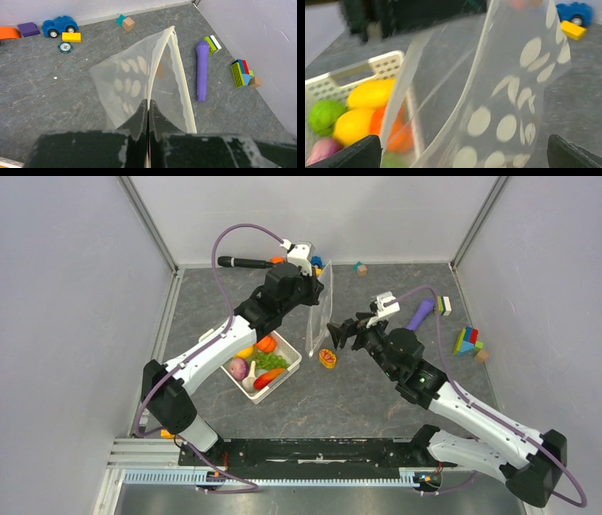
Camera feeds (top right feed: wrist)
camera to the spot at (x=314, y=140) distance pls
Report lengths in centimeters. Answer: 52.9 centimeters
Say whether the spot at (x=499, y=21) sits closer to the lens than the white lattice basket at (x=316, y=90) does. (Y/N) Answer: Y
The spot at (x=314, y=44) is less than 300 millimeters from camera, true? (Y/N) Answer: N
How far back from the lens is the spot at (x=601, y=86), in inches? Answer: 19.4 inches
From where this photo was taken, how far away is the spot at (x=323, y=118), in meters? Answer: 0.511 meters
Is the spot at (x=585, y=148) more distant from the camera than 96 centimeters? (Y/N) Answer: N
